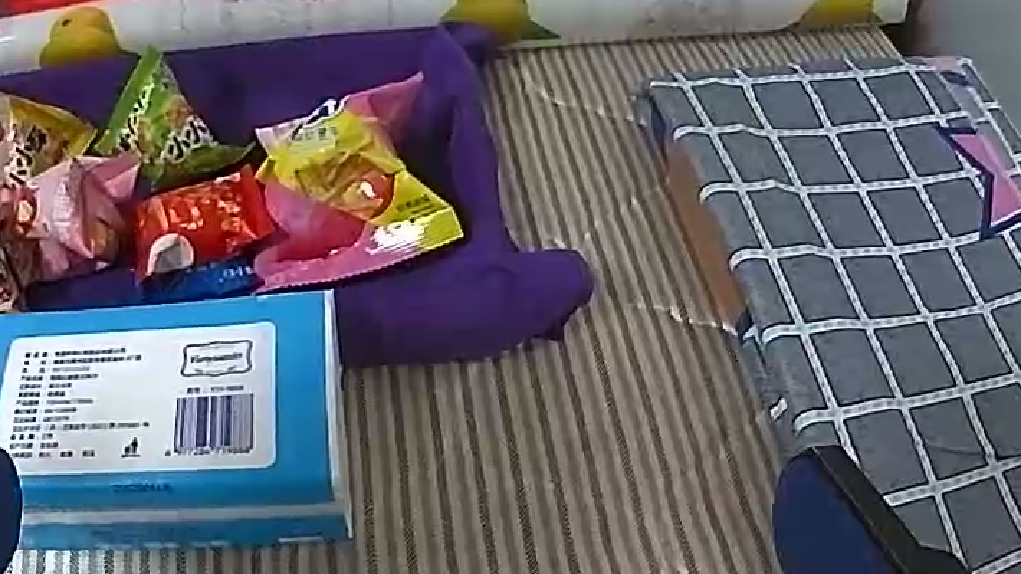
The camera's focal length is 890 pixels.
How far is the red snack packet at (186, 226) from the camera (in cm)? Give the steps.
Real size ≈ 6.6 cm
Edge pixels: (135, 242), (266, 202)
Apparent size = √((266 - 135)² + (242 - 202)²) = 137 px
Depth = focal length × real size / apparent size = 890 × 6.6 / 137 = 42.9 cm
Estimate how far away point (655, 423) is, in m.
0.371
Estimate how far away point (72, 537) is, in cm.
32.7
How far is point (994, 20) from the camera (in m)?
0.587
